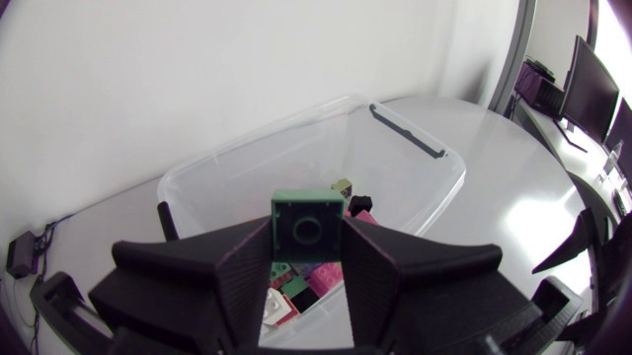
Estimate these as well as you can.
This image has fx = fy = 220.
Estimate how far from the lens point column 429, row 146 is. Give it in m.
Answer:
About 0.239m
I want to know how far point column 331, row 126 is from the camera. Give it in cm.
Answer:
About 30.2cm
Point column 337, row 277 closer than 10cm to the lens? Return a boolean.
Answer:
False
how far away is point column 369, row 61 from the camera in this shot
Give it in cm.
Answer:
About 52.9cm
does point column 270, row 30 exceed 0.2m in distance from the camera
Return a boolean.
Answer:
True
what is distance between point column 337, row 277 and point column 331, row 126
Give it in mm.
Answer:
About 197mm
